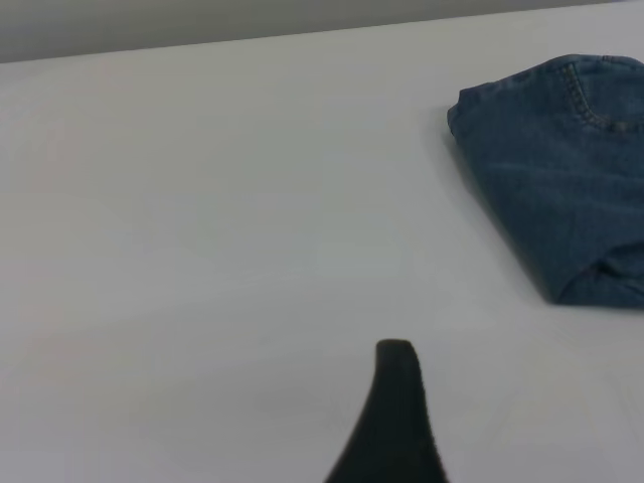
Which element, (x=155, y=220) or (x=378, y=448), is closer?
(x=378, y=448)

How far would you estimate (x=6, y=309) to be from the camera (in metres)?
0.510

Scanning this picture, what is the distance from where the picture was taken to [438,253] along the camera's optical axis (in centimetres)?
54.6

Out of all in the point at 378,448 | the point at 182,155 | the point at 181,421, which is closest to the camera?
the point at 378,448

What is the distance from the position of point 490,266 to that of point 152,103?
389 mm

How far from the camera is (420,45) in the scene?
0.716 m

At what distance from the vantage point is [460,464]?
442 mm

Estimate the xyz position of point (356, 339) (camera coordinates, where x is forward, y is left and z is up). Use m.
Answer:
(0.496, -0.022, -0.073)

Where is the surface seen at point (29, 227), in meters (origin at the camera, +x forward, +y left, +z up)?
(0.559, 0.269, 0.019)

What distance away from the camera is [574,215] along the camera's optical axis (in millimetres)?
525

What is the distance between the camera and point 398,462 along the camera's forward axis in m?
0.083

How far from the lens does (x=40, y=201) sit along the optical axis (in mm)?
578

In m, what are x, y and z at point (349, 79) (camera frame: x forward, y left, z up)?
(0.681, -0.023, 0.187)

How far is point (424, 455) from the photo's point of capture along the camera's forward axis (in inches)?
3.39

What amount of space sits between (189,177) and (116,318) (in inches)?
6.29

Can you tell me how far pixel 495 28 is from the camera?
0.734 meters

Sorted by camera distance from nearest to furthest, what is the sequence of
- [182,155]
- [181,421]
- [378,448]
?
[378,448] < [181,421] < [182,155]

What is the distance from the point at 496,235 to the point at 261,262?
0.697 feet

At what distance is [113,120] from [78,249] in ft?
0.543

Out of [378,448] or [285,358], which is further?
[285,358]

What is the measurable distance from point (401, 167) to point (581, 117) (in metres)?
0.168

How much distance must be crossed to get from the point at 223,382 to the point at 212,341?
0.037m
